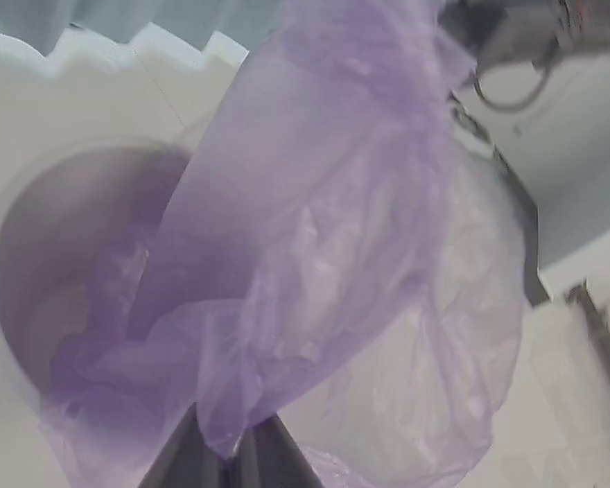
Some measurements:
Between point [252, 28] and point [114, 208], which is nearer the lens? Answer: Point [114, 208]
Work out how far point [220, 74] is from point [3, 121]. I need it in inches. A rough figure will do. Answer: Approximately 22in
Compared with point [537, 302], is point [220, 74] closer to the camera? (yes/no) Answer: Yes
Please give distance of point [537, 302] from point [252, 28]. I need it in inches. A rough figure will do. Answer: Approximately 58in
Camera distance of point [16, 444], in inches? A rough figure will do. Answer: Approximately 11in
